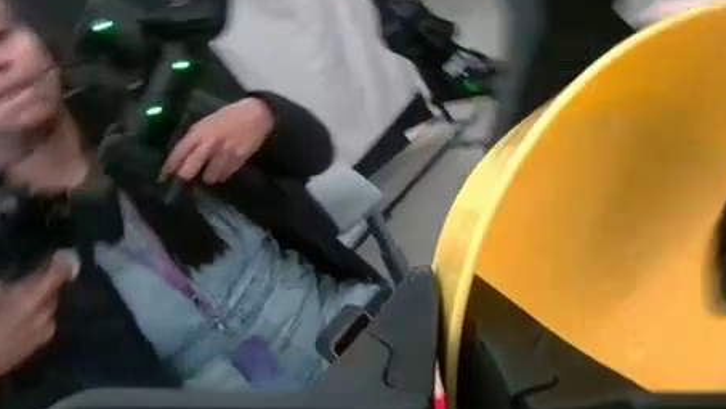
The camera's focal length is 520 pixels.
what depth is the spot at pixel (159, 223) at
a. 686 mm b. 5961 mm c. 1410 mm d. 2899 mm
a
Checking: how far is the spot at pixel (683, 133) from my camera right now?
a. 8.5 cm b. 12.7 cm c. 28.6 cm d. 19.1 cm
b
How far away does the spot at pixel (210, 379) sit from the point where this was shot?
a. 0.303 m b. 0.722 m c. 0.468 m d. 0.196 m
b
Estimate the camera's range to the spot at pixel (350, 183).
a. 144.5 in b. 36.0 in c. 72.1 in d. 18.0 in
b
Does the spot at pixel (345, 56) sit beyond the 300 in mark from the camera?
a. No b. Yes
a
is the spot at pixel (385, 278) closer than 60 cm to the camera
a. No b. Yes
a
